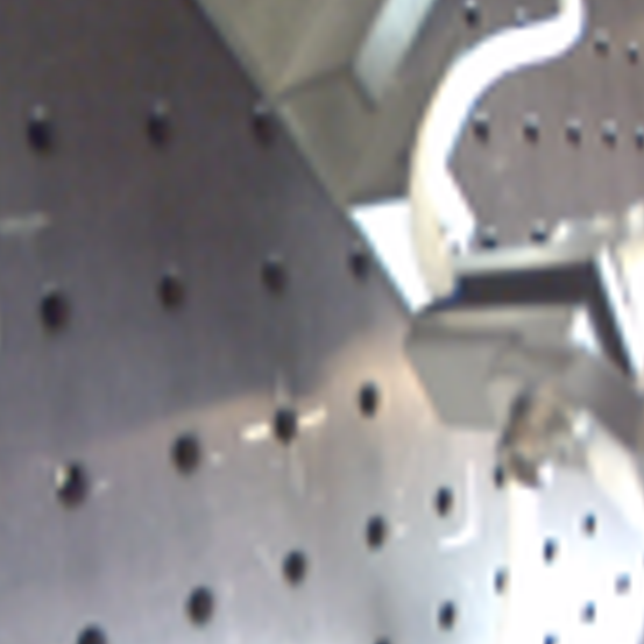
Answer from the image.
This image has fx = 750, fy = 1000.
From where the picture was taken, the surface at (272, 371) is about 16 cm away.
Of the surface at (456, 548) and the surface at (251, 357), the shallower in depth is the surface at (251, 357).
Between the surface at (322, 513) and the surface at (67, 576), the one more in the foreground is the surface at (67, 576).
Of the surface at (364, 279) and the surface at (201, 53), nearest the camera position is the surface at (201, 53).
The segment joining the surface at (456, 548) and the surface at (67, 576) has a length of 11 cm.
